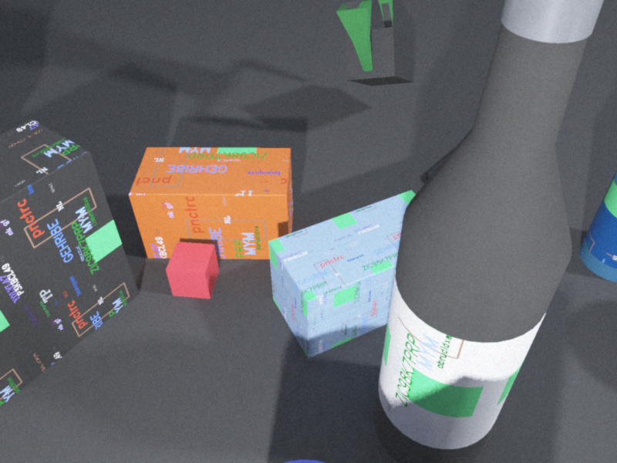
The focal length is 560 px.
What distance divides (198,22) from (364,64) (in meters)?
0.410

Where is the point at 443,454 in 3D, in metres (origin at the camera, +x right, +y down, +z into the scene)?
(0.081, 0.135, 0.339)

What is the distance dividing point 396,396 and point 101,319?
0.817ft

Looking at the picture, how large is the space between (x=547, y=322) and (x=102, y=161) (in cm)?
46.7

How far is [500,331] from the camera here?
25.2 cm

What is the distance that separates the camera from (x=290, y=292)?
1.343ft

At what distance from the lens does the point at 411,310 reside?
0.271 metres

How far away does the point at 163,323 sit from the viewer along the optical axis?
0.451 m

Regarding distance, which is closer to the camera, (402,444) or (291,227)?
(402,444)

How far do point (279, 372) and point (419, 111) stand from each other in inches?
15.18

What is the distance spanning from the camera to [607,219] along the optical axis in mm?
455

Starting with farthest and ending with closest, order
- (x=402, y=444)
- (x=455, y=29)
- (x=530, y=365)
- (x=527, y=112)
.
(x=455, y=29)
(x=530, y=365)
(x=402, y=444)
(x=527, y=112)

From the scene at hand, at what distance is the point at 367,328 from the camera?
438mm

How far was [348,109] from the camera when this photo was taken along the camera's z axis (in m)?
0.675

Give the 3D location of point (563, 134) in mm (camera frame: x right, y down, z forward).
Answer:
(288, -109, 633)

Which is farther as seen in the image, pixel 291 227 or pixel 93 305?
pixel 291 227

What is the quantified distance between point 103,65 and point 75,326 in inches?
17.99

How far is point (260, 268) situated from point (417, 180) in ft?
0.642

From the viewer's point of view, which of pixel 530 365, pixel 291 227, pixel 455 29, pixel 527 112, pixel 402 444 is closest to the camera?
pixel 527 112

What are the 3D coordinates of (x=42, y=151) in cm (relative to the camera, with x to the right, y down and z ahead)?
(-17.5, -5.2, 36.8)

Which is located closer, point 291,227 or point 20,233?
point 20,233

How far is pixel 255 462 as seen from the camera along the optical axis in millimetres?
370

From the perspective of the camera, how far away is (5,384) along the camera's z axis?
0.395 meters
